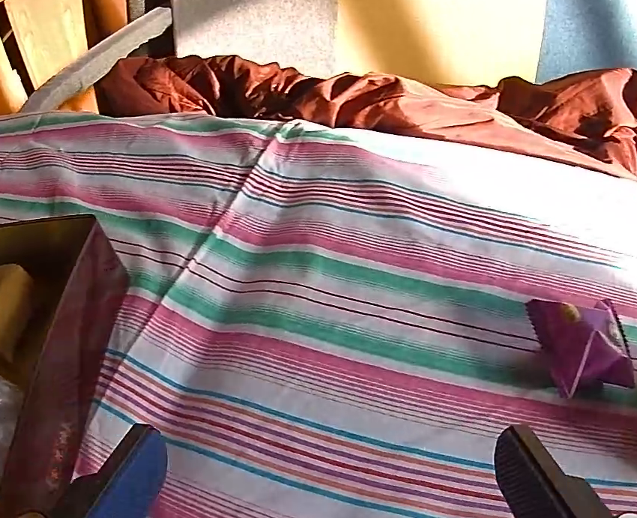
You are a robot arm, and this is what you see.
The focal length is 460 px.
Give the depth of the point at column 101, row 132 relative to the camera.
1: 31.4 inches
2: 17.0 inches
2

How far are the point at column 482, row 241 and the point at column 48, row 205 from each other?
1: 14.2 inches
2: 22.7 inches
1

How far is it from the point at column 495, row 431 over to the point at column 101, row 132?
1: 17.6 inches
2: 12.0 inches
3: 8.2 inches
1

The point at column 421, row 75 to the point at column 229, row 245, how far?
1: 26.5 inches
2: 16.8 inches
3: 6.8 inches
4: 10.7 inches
1

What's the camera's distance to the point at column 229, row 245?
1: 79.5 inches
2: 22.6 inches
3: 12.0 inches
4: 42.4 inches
3

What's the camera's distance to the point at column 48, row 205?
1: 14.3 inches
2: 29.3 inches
1

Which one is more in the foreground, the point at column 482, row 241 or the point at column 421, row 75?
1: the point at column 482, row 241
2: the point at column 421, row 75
1

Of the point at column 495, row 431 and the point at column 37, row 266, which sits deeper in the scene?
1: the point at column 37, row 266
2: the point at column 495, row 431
1

